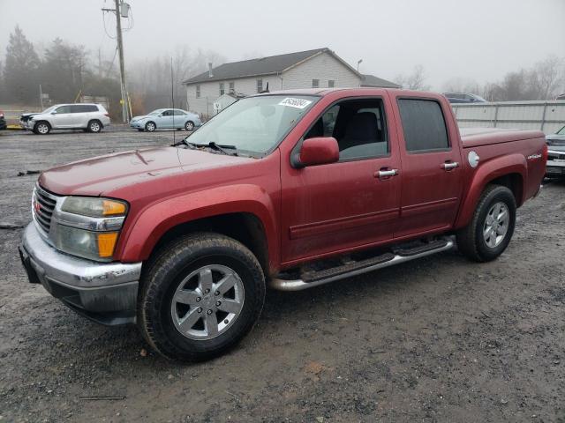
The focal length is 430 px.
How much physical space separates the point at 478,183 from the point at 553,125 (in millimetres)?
15433

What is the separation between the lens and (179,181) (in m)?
2.73

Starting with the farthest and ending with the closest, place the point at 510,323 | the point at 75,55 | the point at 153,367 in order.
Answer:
the point at 75,55, the point at 510,323, the point at 153,367

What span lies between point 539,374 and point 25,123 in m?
25.5

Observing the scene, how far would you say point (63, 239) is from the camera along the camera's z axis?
2641mm

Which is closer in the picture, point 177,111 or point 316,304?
point 316,304

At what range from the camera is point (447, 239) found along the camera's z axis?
4434 millimetres

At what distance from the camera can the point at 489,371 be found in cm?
284

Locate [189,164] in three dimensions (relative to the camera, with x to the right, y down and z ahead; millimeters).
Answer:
(-652, -331, 3023)

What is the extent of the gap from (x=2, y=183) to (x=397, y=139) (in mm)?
8483

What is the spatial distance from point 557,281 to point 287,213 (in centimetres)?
301

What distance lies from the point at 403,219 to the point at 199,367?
215 cm

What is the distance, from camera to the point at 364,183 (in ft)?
11.4

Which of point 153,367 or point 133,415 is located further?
point 153,367

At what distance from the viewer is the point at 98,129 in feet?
80.0

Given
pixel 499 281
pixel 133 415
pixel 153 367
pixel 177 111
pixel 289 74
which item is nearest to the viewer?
pixel 133 415

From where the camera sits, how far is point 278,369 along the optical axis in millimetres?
2863

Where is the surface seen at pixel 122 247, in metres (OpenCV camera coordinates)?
(-0.94, 0.21, 2.52)

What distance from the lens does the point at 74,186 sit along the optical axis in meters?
2.71

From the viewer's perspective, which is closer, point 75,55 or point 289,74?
point 289,74

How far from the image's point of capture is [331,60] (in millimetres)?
36844

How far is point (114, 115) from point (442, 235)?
36871 millimetres

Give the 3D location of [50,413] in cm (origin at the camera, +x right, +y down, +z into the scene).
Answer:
(-130, 114, 242)
